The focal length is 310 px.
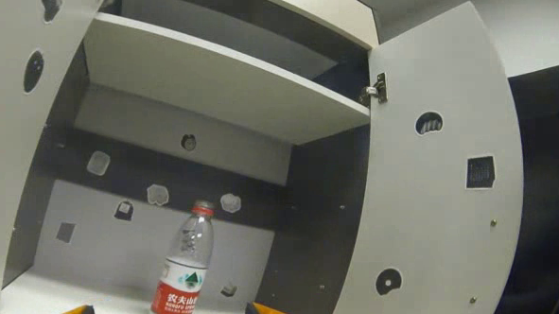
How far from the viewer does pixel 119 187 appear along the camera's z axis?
512 millimetres

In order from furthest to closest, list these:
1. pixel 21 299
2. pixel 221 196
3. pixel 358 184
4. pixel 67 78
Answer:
pixel 221 196 > pixel 358 184 > pixel 67 78 > pixel 21 299

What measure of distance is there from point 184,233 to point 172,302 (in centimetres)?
11.1

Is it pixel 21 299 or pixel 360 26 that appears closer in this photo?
pixel 21 299

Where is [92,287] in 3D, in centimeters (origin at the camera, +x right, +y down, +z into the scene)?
(-31.8, 27.9, 42.3)

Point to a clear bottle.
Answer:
[183,267]

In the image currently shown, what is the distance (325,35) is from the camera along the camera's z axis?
0.53m

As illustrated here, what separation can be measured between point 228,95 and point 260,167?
0.22 metres

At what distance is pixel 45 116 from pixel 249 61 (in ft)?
0.94

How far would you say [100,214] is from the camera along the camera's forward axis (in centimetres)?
48.5

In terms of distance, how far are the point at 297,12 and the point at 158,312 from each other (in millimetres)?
564

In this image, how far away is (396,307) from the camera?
0.33 meters

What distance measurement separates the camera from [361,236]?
1.441 ft

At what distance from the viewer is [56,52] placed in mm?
217

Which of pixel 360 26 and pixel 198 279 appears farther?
pixel 360 26

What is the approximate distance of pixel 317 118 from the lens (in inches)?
21.91

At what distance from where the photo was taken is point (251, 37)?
1.920 ft

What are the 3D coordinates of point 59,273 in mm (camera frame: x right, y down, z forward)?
(-398, 264, 422)
